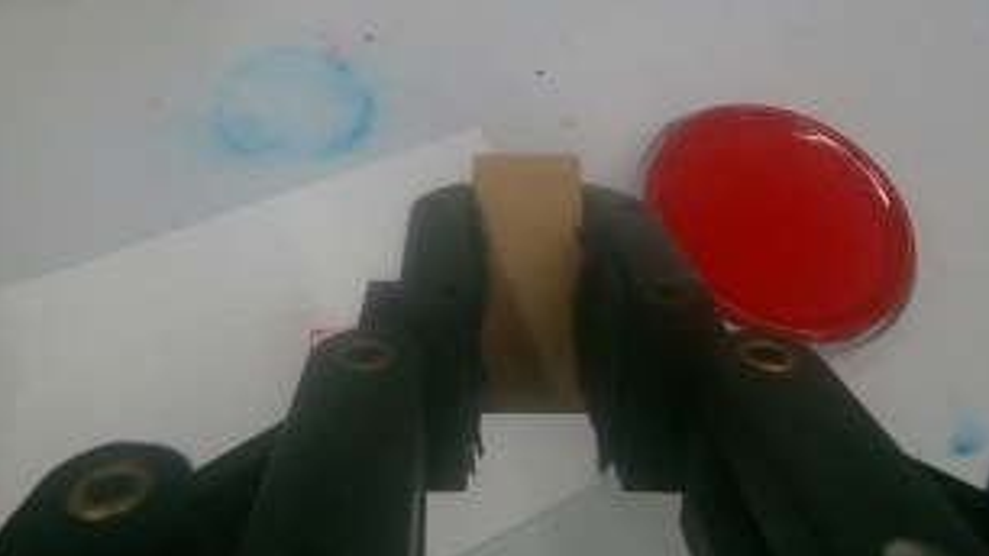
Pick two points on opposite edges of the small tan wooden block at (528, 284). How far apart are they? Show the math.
Actual size ≈ 3.7 cm
Opposite edges: (526, 156), (530, 411)
Size in the image = sqrt((530 - 526)^2 + (411 - 156)^2) = 255 px
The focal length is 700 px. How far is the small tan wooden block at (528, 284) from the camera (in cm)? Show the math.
Distance = focal length * actual size / size in the image = 700 * 3.7 / 255 = 10.2 cm
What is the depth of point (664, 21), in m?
0.25
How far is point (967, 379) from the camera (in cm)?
19.0
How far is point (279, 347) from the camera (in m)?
0.18
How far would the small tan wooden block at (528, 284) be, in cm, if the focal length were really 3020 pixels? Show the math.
Distance = focal length * actual size / size in the image = 3020 * 3.7 / 255 = 43.8 cm
